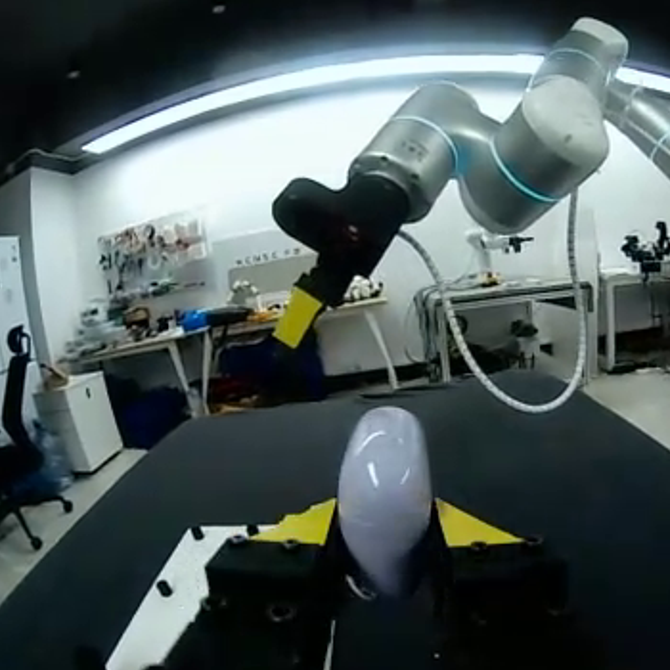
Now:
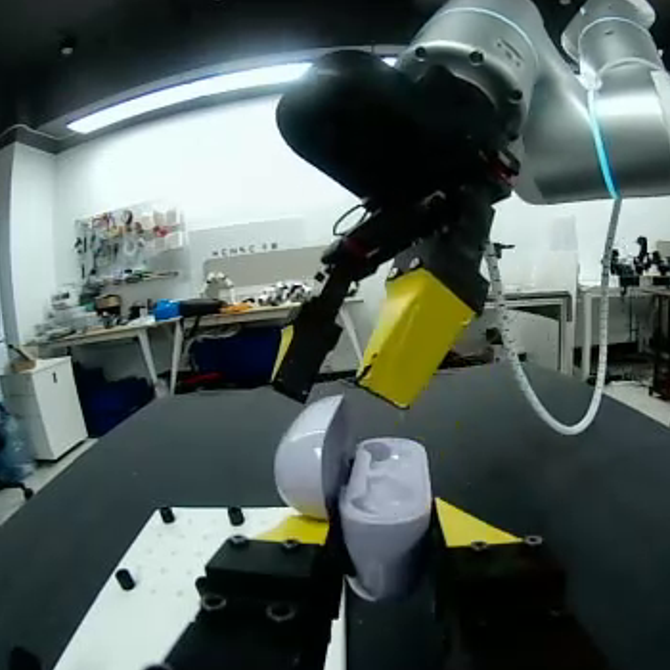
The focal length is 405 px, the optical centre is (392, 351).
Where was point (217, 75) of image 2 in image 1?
[226, 87]
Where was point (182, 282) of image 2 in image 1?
[208, 291]
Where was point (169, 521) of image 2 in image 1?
[199, 538]
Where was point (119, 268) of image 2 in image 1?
[145, 282]
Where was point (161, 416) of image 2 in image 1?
[193, 438]
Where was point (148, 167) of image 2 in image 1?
[166, 182]
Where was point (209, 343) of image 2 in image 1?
[238, 350]
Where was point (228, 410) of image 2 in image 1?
[252, 430]
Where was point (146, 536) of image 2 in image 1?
[180, 552]
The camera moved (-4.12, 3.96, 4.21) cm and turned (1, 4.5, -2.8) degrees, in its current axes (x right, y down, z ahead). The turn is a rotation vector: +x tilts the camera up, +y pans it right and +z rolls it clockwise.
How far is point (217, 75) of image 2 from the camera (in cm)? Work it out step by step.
In image 1: (226, 87)
Lens distortion: too large to triangulate
Estimated depth ≈ 217.7 cm
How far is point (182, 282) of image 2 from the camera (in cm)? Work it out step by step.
In image 1: (208, 291)
Lens distortion: too large to triangulate
Estimated depth ≈ 286.9 cm
